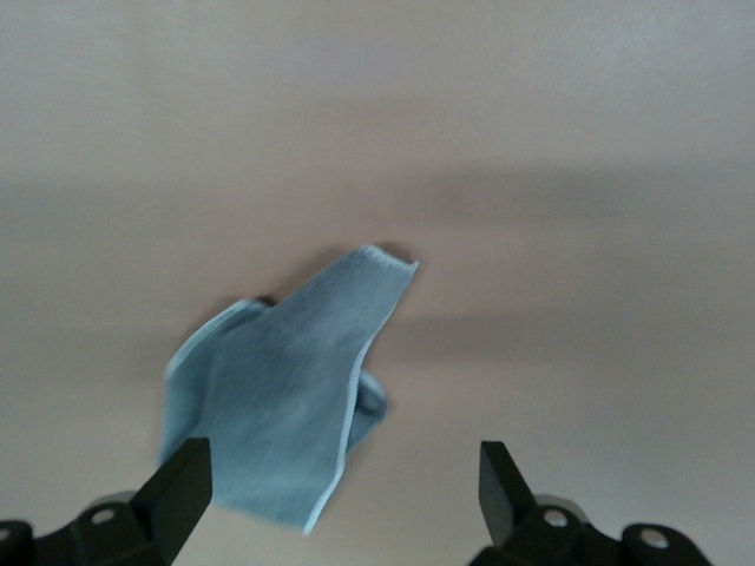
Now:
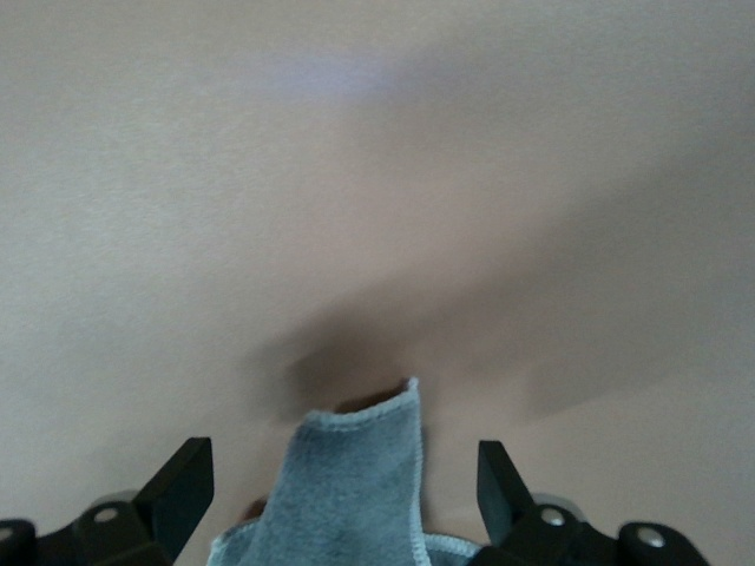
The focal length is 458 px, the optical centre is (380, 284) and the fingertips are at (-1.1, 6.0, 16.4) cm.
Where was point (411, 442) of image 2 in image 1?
[397, 296]
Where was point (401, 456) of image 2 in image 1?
[385, 302]
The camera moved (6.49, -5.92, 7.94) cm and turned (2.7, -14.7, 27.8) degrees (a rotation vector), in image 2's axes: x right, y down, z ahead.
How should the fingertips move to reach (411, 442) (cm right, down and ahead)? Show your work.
In image 1: (397, 296)
Lens distortion: small
Corrected for the turn = (397, 296) rotated by (-2.7, 14.7, -27.8) degrees = (523, 279)
Shift in y = 279 − 442 = -163 px
Pixels from centre = 279 − 284 = -5 px
Depth = (focal length × move down − pixels from centre × move ahead) / shift = (458 × (-5.92) − (-5) × 7.94) / (-163) = (-2711.36 − (-39.7)) / (-163) = -2671.66 / (-163) = 16.4 cm
Right of the camera = (x − centre x) × depth / focal length = (411 − 380) × 16.4 / 458 = 1.1 cm
Down from the camera = (y − centre y) × depth / focal length = (442 − 284) × 16.4 / 458 = 5.7 cm
Offset = (right, down, depth) − fingertips = (1.1, 5.7, 16.4) − (-1.1, 6.0, 16.4) = (2.2, -0.3, 0.0) cm
If I closed now, would that point be between the fingertips? maybe
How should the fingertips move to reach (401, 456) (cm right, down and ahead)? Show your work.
In image 1: (385, 302)
Lens distortion: small
Corrected for the turn = (385, 302) rotated by (-2.7, 14.7, -27.8) degrees = (515, 291)
Shift in y = 291 − 456 = -165 px
Pixels from centre = 291 − 284 = 7 px
Depth = (focal length × move down − pixels from centre × move ahead) / shift = (458 × (-5.92) − 7 × 7.94) / (-165) = (-2711.36 − 55.58) / (-165) = -2766.94 / (-165) = 16.8 cm
Right of the camera = (x − centre x) × depth / focal length = (401 − 380) × 16.8 / 458 = 0.8 cm
Down from the camera = (y − centre y) × depth / focal length = (456 − 284) × 16.8 / 458 = 6.3 cm
Offset = (right, down, depth) − fingertips = (0.8, 6.3, 16.8) − (-1.1, 6.0, 16.4) = (1.9, 0.3, 0.4) cm
If I closed now, would that point be between the fingertips? yes
